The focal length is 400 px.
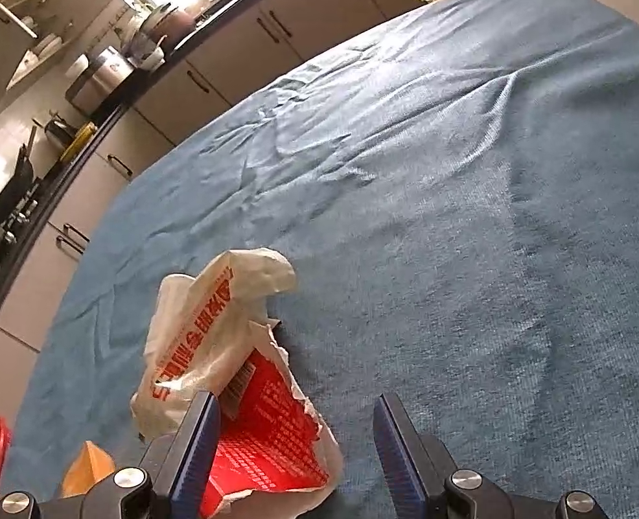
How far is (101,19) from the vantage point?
5.475ft

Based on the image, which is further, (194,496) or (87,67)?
(87,67)

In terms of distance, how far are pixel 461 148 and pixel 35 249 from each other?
123.3cm

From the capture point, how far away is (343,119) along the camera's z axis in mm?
307

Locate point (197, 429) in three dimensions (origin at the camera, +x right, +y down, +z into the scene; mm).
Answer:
(-32, 44, 93)

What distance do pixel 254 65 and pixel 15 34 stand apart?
98.7 centimetres

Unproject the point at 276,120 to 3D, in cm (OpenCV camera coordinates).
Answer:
(-4.2, -14.0, 38.2)

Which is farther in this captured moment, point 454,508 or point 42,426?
point 42,426

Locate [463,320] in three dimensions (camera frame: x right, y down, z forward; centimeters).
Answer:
(5.8, 2.3, 15.0)

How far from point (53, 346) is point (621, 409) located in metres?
0.525

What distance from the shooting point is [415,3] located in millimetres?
1195

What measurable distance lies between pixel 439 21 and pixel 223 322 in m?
0.354

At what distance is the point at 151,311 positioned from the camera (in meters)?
0.299

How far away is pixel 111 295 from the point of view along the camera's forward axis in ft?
1.221

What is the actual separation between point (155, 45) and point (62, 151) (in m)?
0.708

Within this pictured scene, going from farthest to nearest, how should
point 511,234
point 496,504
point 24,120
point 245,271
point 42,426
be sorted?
point 24,120
point 42,426
point 245,271
point 511,234
point 496,504

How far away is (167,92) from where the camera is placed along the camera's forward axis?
5.016 ft

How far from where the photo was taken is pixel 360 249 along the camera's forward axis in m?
0.208

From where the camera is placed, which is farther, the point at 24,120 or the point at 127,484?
the point at 24,120

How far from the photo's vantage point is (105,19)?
1.673 m

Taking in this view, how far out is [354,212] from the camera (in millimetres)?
229

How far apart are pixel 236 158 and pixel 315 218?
17.9 cm

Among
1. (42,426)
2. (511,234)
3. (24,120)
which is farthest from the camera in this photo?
(24,120)
